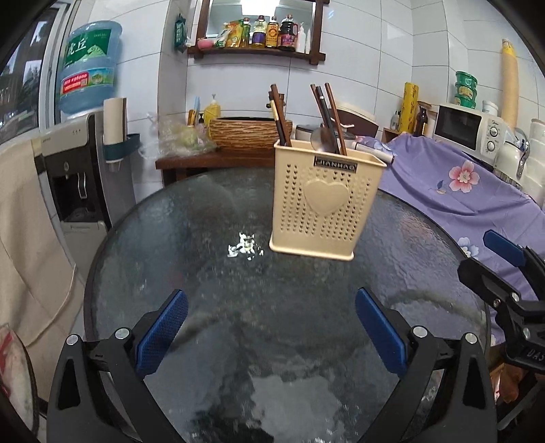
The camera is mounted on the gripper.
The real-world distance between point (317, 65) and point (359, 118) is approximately 43 centimeters.
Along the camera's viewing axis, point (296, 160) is 24 centimeters out.
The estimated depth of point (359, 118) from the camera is 91 centimeters.
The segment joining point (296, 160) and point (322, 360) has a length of 22 centimeters.
